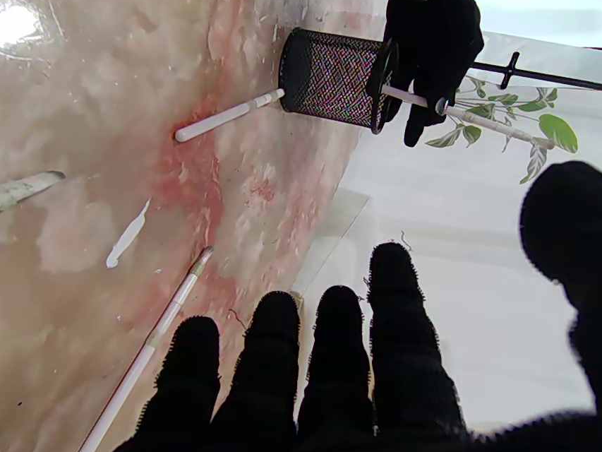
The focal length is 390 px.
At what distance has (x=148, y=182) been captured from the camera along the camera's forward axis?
0.241 meters

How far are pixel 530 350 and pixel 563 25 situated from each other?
187.6 cm

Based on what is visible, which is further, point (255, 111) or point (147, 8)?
point (255, 111)

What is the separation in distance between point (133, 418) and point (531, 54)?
1.881 meters

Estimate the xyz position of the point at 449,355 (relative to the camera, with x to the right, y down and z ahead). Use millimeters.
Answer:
(224, 194, 561)

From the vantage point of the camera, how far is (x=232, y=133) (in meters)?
0.316

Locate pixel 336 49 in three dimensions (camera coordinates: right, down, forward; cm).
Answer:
(3.3, -16.4, 35.3)

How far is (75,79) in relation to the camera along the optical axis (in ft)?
0.582

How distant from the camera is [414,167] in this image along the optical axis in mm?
803

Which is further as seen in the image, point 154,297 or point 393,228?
point 393,228

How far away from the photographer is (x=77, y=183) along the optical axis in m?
0.194

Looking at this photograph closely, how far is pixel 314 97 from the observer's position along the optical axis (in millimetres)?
376

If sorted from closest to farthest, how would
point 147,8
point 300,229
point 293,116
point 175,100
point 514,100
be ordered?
point 147,8 < point 175,100 < point 293,116 < point 300,229 < point 514,100

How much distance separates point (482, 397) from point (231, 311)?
37.7 centimetres

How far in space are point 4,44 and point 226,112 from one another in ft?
0.525

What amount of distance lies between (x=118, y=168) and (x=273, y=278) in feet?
1.049

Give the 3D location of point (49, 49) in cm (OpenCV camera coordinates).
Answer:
(-10.0, -7.1, 16.2)

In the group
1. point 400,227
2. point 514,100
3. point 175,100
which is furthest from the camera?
point 514,100

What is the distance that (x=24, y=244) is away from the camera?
178 millimetres

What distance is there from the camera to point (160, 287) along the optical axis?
0.284 meters

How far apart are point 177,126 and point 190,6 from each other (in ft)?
0.229

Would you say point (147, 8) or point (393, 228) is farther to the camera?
point (393, 228)

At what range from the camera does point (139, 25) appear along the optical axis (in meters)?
0.201
